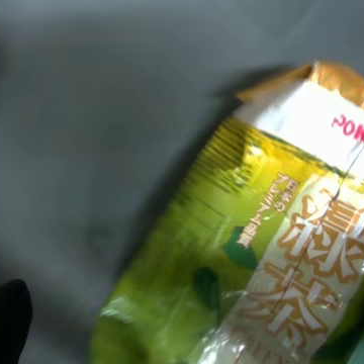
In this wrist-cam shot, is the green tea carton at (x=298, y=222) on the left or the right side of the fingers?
right
